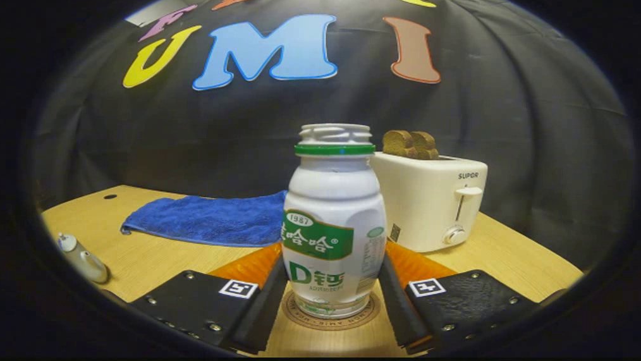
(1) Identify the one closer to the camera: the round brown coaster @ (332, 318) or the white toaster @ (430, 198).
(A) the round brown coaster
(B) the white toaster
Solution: (A)
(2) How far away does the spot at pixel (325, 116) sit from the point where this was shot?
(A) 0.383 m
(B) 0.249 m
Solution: (A)
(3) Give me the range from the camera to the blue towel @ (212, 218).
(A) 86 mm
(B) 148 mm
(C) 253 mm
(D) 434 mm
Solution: (C)
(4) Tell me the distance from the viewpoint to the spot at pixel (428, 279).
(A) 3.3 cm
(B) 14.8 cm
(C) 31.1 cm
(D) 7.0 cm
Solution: (D)
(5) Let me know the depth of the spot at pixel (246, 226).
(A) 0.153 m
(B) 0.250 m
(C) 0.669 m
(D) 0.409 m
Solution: (B)
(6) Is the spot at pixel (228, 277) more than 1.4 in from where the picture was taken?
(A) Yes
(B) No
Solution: (A)
